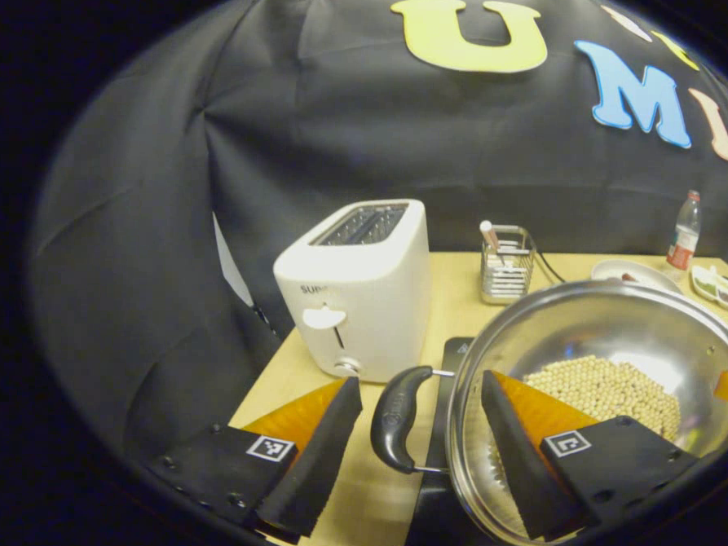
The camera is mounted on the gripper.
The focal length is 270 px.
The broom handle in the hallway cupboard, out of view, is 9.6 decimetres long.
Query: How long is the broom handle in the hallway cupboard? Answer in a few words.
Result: 9.6 decimetres
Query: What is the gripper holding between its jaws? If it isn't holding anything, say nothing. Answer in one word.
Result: Nothing
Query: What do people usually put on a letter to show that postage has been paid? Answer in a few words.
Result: A postage stamp
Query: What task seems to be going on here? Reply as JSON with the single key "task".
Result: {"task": "reaching for the handle of a metal pan"}
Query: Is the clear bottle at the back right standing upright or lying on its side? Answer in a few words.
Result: Standing upright
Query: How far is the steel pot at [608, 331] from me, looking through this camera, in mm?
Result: 166 mm.
